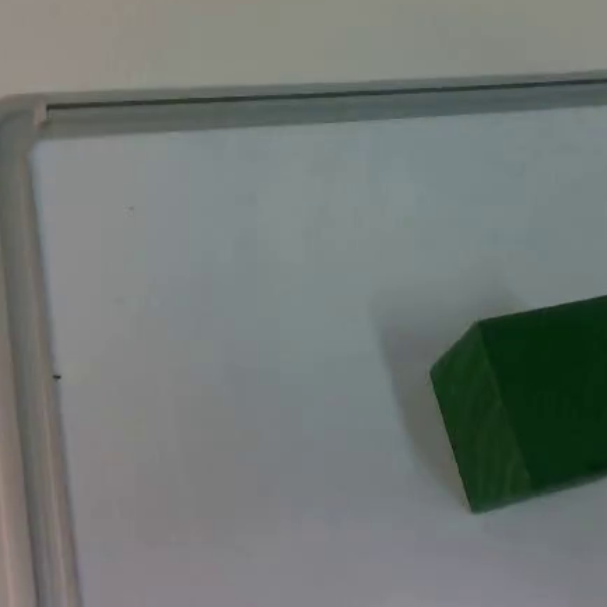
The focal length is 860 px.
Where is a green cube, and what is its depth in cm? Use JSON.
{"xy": [551, 402], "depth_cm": 23.8}
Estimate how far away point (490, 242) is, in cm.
32.1
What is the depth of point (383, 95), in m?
0.34
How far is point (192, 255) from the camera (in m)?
0.29
